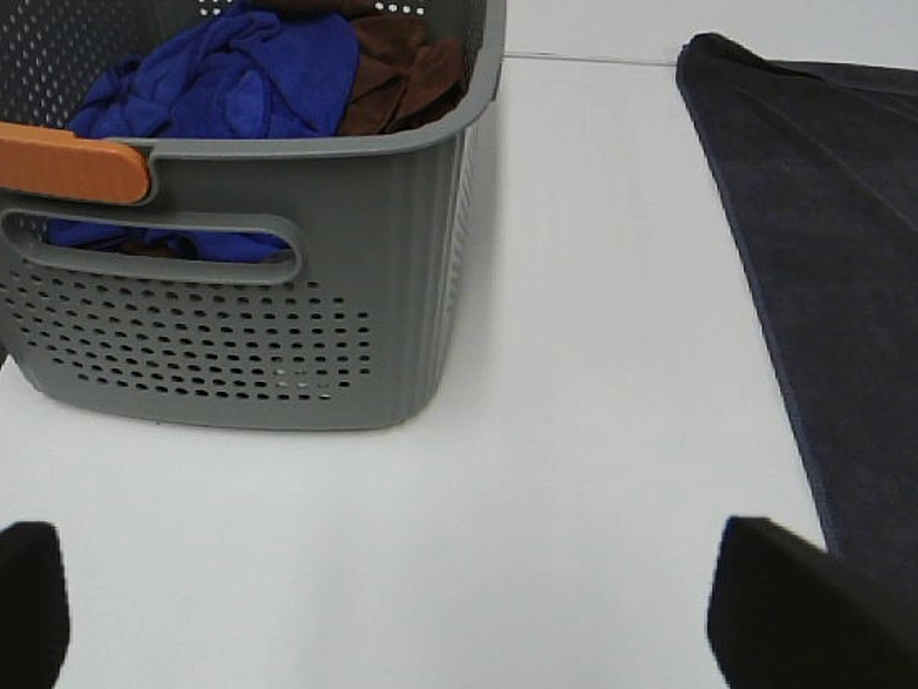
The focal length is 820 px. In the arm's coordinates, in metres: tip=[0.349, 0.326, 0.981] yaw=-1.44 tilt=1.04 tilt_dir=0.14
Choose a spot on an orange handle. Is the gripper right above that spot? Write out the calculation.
Orange handle: pixel (4, 158)
Where the gripper would land: below the picture
Error right in the picture ≈ -0.136 m
Error up in the picture ≈ 0.189 m
Picture right, in the arm's axes = (cos(yaw), sin(yaw)) = (cos(-1.44), sin(-1.44)) = (0.130, -0.991)
Picture up, in the arm's axes = (-sin(yaw), cos(yaw)) = (0.991, 0.130)
Move = error right · picture right + error up · picture up = -0.136 · (0.130, -0.991) + 0.189 · (0.991, 0.130) = (0.170, 0.159) m
Target = tip + move = (0.349, 0.326) + (0.170, 0.159) = (0.519, 0.485) m
Length of the move = √(0.170² + 0.159²) = 0.233 m
Lined up (within 0.02 m)? 0.233 ≥ 0.02, so no
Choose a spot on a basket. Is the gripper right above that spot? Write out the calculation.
Basket: pixel (236, 249)
Where the gripper would land: below the picture
Error right in the picture ≈ -0.079 m
Error up in the picture ≈ 0.271 m
Picture right, in the arm's axes = (cos(yaw), sin(yaw)) = (cos(-1.44), sin(-1.44)) = (0.130, -0.991)
Picture up, in the arm's axes = (-sin(yaw), cos(yaw)) = (0.991, 0.130)
Move = error right · picture right + error up · picture up = -0.079 · (0.130, -0.991) + 0.271 · (0.991, 0.130) = (0.258, 0.114) m
Target = tip + move = (0.349, 0.326) + (0.258, 0.114) = (0.607, 0.440) m
Length of the move = √(0.258² + 0.114²) = 0.282 m
Lined up (within 0.02 m)? 0.282 ≥ 0.02, so no
